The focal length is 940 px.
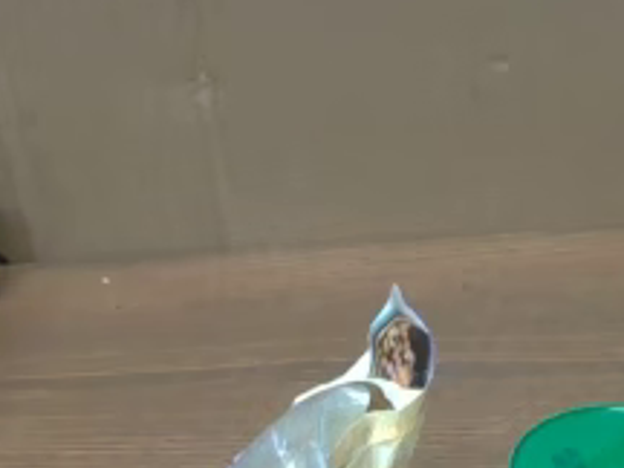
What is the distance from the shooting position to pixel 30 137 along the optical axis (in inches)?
25.90

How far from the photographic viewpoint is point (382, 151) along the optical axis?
0.62 m

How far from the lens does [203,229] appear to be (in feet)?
2.18

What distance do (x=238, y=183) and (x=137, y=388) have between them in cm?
19.0

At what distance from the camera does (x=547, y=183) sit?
0.61 meters

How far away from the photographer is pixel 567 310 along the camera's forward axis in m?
0.52

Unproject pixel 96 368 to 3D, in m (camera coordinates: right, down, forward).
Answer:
(-0.122, 0.077, 0.530)

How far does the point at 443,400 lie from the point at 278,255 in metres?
0.22

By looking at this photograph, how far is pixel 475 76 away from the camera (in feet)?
1.94

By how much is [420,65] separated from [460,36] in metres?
0.03

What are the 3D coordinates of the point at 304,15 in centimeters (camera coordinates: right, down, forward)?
(-0.4, -13.7, 59.5)

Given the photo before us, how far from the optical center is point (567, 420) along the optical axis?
11.40 inches

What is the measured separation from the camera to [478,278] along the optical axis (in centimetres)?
57.5

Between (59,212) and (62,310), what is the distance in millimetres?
99

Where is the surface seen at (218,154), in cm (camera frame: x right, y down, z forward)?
(-6.3, -5.3, 64.0)

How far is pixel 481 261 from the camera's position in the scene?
596mm

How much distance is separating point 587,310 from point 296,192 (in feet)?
0.71
